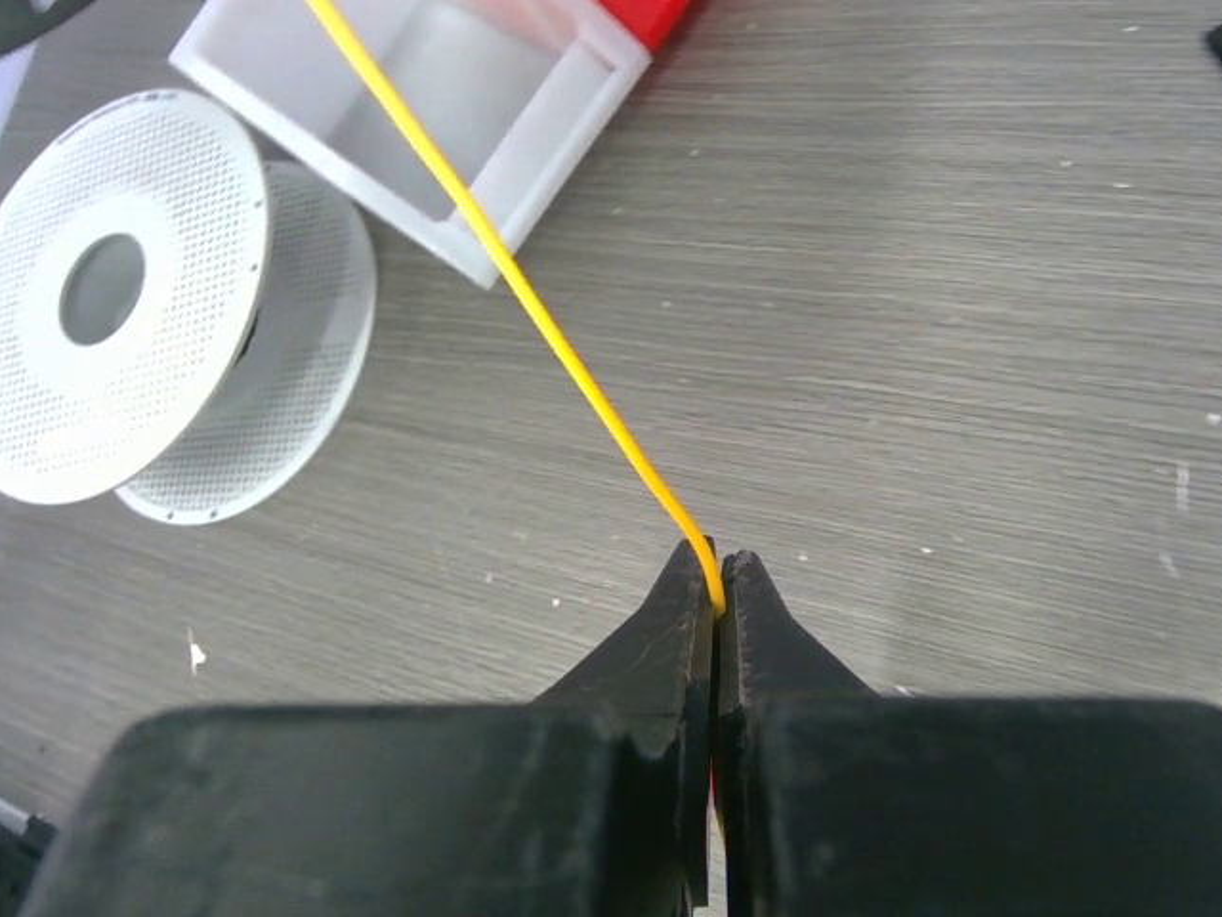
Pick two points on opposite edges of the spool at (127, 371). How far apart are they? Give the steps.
Physical size ≈ 17.8 cm
Edges: (37, 503), (270, 165)
Apparent size = √((270 - 37)² + (503 - 165)²) = 411 px
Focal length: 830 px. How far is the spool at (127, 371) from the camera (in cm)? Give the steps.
Depth = focal length · physical size / apparent size = 830 · 17.8 / 411 = 35.9 cm
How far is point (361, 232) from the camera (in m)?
0.41
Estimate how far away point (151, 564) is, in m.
0.42
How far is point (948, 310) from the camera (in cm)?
30.8
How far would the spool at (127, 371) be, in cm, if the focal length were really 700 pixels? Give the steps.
Depth = focal length · physical size / apparent size = 700 · 17.8 / 411 = 30.3 cm
